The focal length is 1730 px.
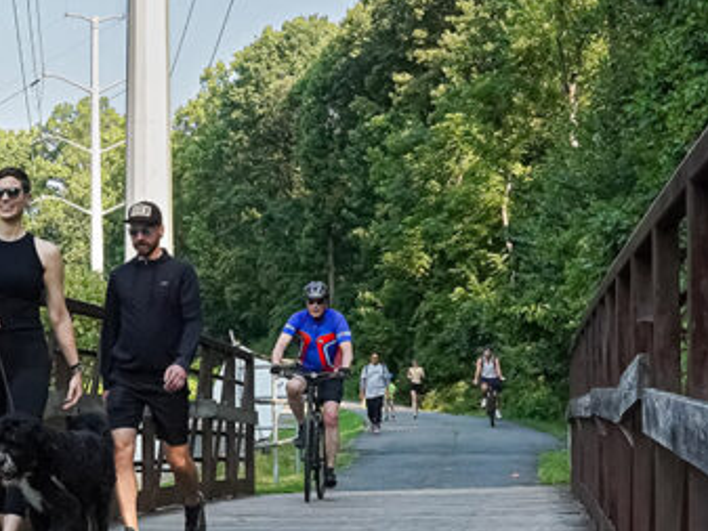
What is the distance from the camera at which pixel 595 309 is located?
9.73 m

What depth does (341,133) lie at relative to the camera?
2779 inches

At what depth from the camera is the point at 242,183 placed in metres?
78.6

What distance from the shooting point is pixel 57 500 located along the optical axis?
695 centimetres

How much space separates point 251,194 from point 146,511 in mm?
66083

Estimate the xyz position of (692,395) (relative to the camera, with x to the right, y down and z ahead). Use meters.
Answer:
(0.90, 0.35, 4.67)

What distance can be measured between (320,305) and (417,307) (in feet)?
169

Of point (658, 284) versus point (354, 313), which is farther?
point (354, 313)

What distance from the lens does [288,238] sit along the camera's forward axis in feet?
249

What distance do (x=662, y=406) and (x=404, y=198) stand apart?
57.7 m

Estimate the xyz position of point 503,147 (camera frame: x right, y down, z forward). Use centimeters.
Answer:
(468, -371, 5480)

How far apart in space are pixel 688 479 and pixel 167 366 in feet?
14.4

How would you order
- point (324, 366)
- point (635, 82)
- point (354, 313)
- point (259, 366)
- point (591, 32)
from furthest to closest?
point (354, 313), point (591, 32), point (635, 82), point (259, 366), point (324, 366)

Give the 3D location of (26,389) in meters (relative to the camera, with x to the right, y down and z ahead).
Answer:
(-1.37, 0.52, 7.18)

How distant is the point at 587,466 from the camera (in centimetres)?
1164

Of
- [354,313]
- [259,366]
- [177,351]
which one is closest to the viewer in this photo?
[177,351]

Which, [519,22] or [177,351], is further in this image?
[519,22]

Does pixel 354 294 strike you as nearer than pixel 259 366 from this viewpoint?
No

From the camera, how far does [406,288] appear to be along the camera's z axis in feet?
211

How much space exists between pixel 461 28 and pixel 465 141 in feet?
17.5

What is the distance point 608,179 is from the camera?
31.1m

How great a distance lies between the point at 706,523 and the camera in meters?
4.38

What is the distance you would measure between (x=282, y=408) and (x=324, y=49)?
44360 millimetres
